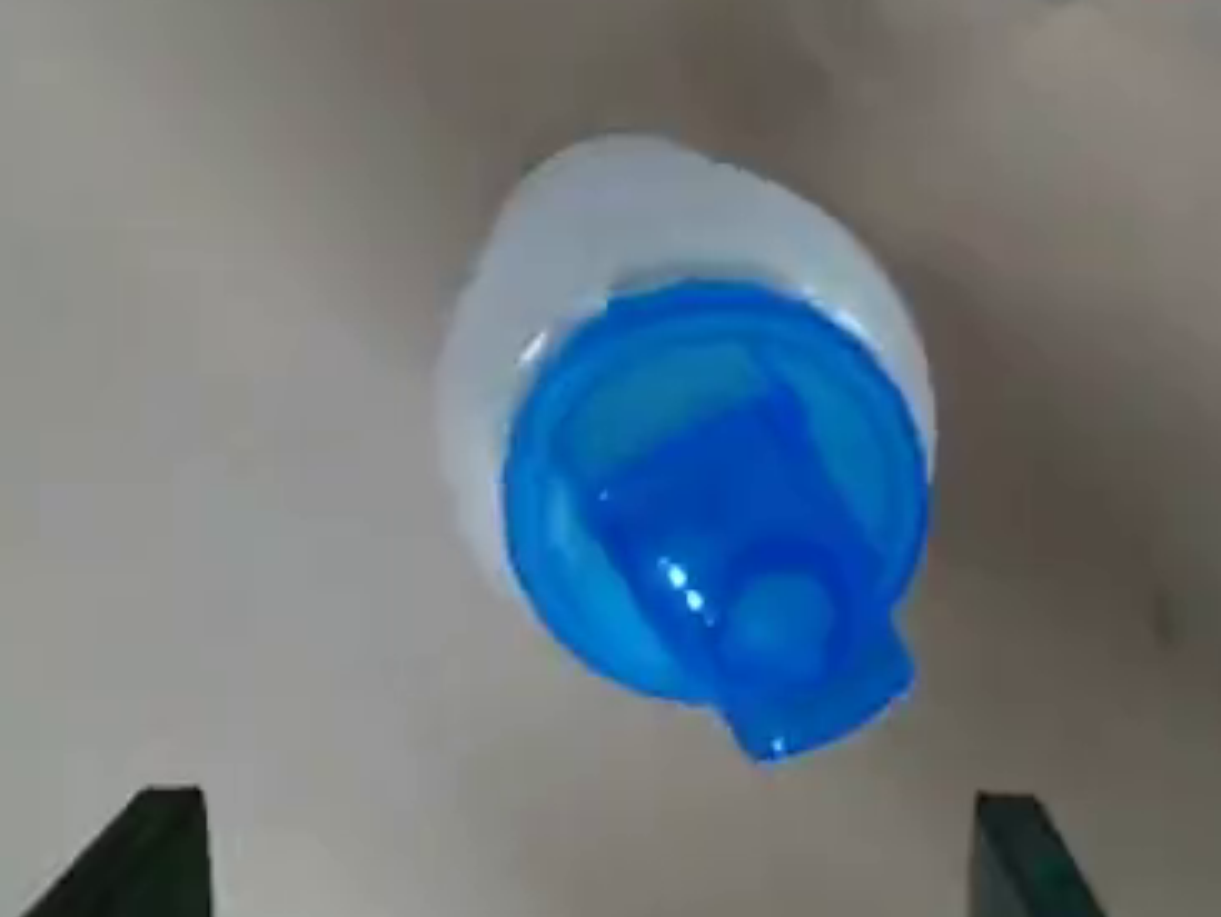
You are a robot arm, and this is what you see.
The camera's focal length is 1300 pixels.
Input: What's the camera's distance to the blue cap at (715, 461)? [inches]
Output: 6.9 in
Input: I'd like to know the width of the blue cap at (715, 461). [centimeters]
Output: 6.0 cm
